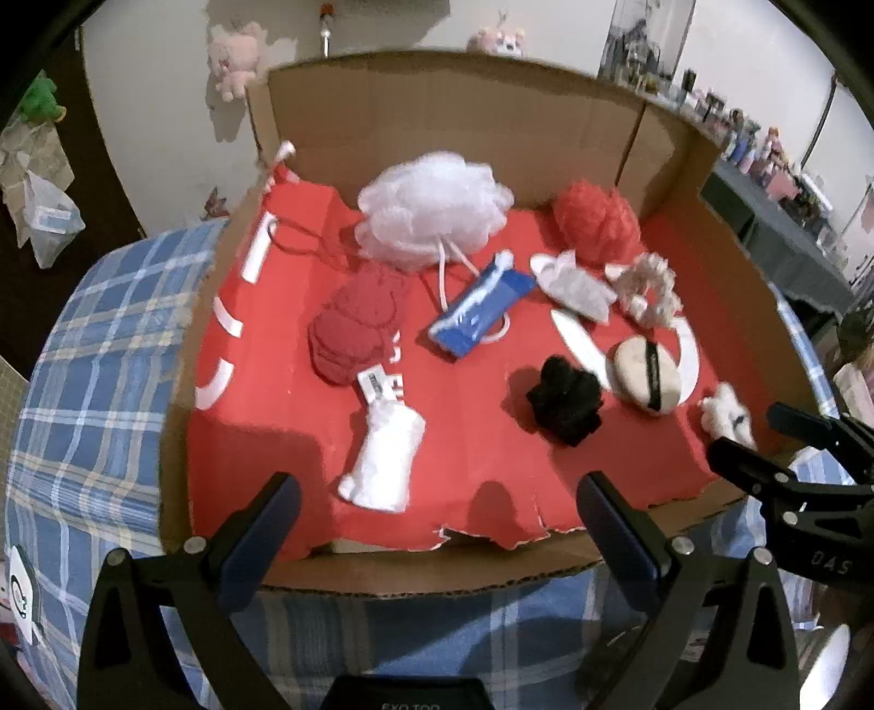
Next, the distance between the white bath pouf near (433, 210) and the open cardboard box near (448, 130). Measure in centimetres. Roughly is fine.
9 centimetres.
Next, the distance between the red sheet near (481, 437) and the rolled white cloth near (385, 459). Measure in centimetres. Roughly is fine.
5 centimetres.
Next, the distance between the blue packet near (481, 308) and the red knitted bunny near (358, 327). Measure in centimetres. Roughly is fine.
7 centimetres.
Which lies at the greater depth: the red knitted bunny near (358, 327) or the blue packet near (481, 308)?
The blue packet.
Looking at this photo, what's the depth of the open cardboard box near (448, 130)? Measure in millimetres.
196 millimetres.
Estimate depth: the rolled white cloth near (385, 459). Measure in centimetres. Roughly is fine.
14 centimetres.
